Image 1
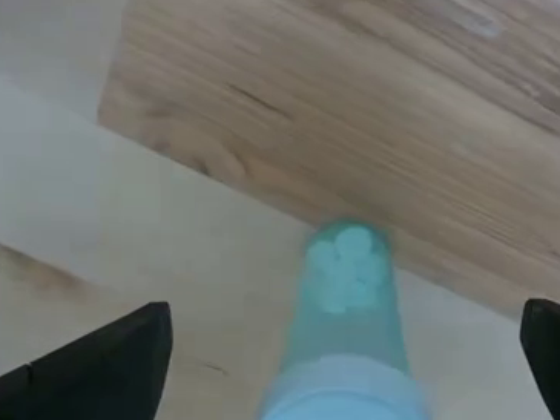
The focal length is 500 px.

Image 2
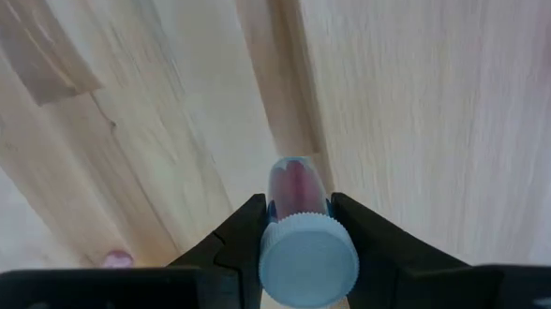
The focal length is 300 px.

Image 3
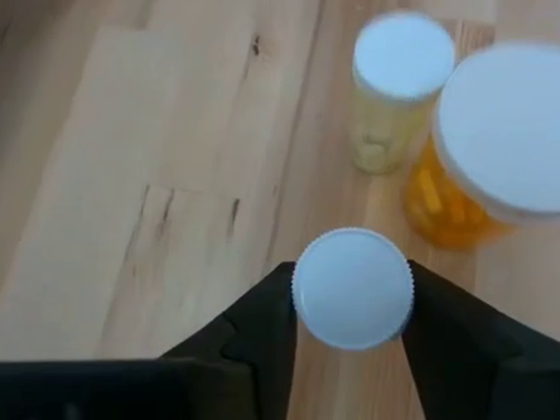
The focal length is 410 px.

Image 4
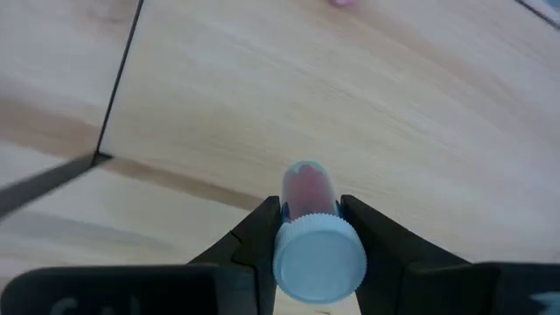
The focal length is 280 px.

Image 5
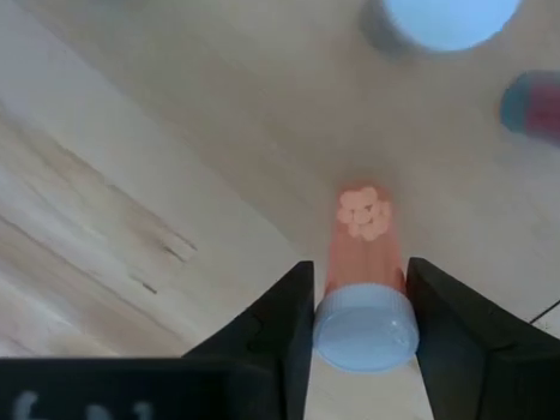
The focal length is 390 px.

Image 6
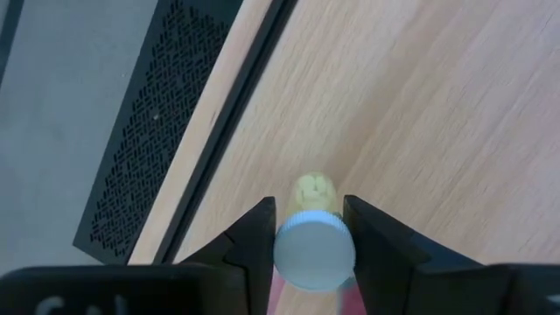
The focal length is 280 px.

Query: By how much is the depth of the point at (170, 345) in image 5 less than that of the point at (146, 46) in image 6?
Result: 265 millimeters
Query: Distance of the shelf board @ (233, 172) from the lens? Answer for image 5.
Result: 192 millimeters
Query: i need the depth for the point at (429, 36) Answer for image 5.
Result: 71 millimeters
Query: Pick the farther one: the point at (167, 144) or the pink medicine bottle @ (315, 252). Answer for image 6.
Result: the point at (167, 144)
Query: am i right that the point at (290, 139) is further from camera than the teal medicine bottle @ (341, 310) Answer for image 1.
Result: yes
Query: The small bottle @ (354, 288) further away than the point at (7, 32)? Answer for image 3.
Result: no
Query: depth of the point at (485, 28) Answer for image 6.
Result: 132 millimeters
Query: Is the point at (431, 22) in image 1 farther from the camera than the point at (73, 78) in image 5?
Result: no
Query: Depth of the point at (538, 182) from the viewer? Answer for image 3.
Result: 86 millimeters
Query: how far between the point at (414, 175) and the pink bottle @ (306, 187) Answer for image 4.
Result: 151 millimeters
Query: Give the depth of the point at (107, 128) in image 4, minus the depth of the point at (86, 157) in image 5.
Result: -34 millimeters
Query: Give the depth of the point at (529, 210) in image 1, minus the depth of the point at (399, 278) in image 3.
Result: 21 millimeters
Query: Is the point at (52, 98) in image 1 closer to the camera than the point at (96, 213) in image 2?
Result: yes
